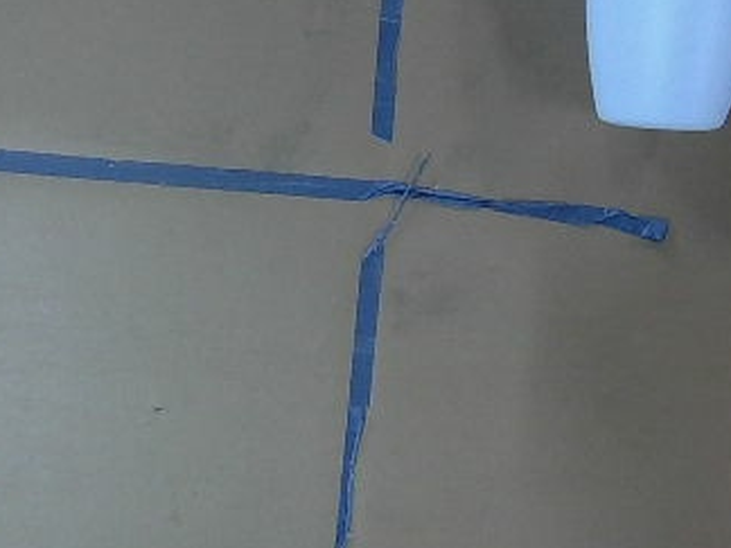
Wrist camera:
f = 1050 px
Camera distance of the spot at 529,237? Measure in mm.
483 millimeters from the camera.

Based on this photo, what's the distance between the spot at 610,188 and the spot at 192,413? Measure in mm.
The distance is about 220 millimeters.

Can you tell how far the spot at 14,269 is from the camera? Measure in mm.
Approximately 483 millimeters.

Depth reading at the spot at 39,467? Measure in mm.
The depth is 494 millimeters.

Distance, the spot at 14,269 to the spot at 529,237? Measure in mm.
Looks like 235 millimeters.

